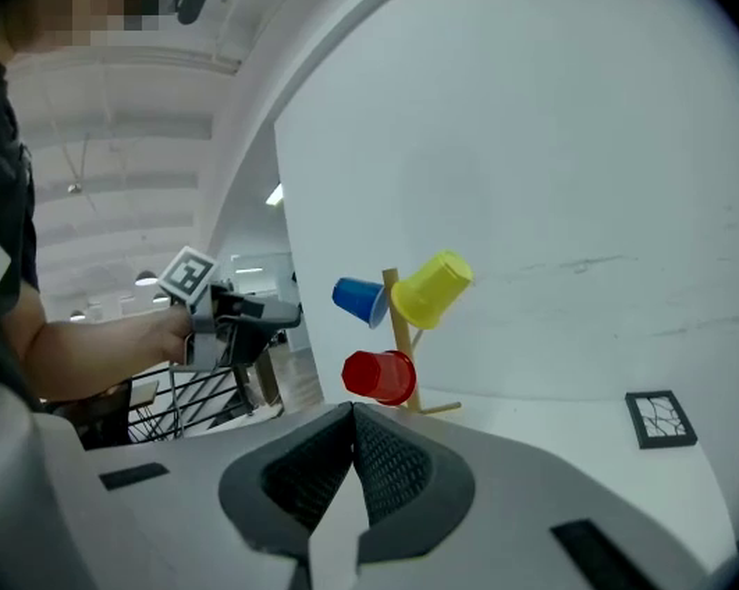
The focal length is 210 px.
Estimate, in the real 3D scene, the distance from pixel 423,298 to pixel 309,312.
About 31.4 inches.
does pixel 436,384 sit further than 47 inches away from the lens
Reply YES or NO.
NO.
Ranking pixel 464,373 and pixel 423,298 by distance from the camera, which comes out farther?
Pixel 464,373.
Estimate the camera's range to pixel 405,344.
About 11.2 inches.
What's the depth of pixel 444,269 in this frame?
About 8.1 inches.
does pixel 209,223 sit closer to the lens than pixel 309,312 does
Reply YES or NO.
NO.
